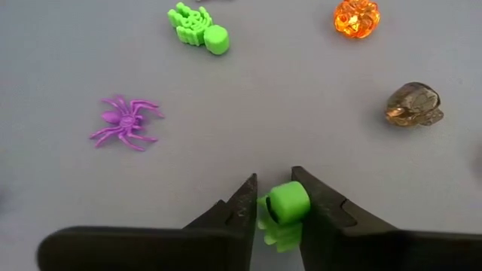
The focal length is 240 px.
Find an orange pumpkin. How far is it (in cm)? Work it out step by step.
Position in the image: (356, 17)
Edges: (334, 19), (379, 19)
Size in the image = 379 - 334 = 45 px
Real size: about 2.1 cm
Depth = focal length * real size / size in the image = 240 * 2.1 / 45 = 11.2 cm
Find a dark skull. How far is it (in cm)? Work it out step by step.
Position in the image: (413, 105)
Edges: (386, 106), (440, 102)
Size in the image = sqrt((440 - 386)^2 + (106 - 102)^2) = 54 px
Real size: about 2.1 cm
Depth = focal length * real size / size in the image = 240 * 2.1 / 54 = 9.3 cm
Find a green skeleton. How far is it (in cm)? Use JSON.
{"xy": [197, 26], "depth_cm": 10.8}
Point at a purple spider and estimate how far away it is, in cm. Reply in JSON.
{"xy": [124, 122], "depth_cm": 10.0}
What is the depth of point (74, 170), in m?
0.096
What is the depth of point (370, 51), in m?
0.113
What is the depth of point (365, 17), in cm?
11.0
